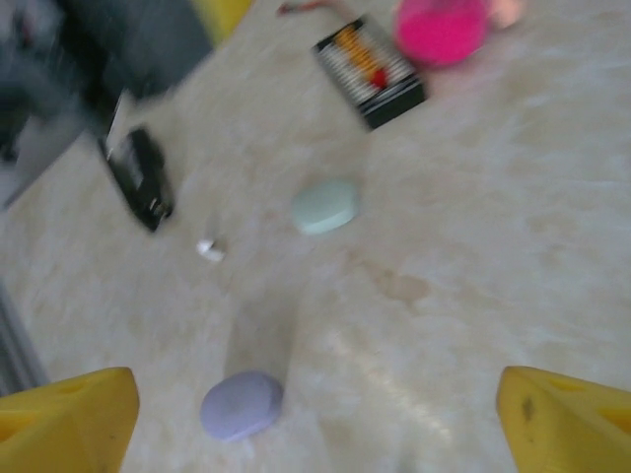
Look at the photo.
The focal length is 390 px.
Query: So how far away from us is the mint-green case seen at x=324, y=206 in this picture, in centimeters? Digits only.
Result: 32.9
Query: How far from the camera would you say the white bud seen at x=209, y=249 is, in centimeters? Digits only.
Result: 37.4
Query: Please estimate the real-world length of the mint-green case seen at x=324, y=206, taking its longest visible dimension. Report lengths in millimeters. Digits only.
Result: 59
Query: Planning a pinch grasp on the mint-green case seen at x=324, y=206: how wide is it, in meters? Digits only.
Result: 0.041
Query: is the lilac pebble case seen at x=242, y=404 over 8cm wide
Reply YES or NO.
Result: NO
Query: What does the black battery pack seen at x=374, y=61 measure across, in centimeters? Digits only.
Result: 7.2
